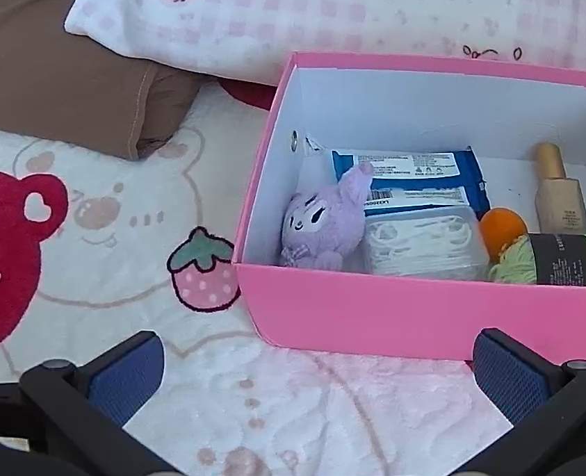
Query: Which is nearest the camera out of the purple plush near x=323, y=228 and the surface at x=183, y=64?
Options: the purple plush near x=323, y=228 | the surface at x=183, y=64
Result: the purple plush near x=323, y=228
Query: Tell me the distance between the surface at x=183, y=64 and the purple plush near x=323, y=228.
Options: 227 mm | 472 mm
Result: 227 mm
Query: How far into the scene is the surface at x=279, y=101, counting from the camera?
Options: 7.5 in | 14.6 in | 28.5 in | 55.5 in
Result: 14.6 in
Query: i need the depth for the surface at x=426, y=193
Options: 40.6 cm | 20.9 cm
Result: 40.6 cm
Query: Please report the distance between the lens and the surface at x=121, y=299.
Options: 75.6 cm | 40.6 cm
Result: 40.6 cm
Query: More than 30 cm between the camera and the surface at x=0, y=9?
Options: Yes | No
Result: Yes
